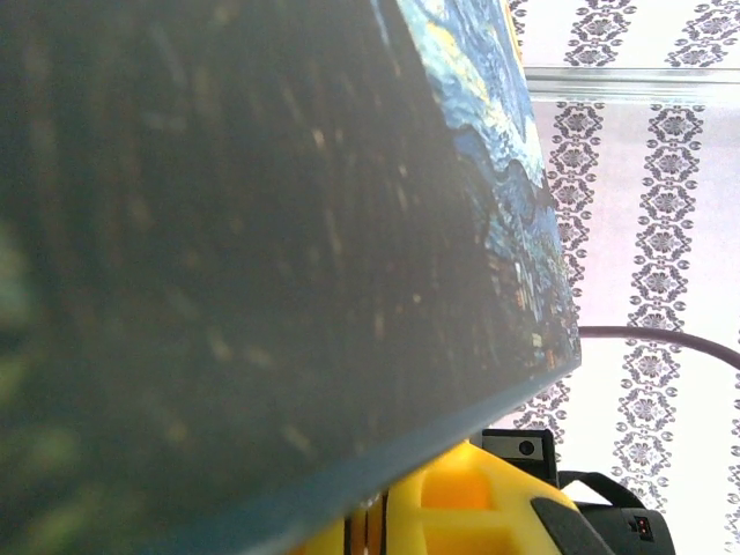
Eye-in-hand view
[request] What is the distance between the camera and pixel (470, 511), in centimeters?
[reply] 6.0 centimeters.
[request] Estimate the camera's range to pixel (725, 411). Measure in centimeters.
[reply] About 59.4 centimeters.
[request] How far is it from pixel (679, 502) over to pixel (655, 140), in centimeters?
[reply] ~50.9 centimeters
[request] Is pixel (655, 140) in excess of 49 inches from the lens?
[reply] No.
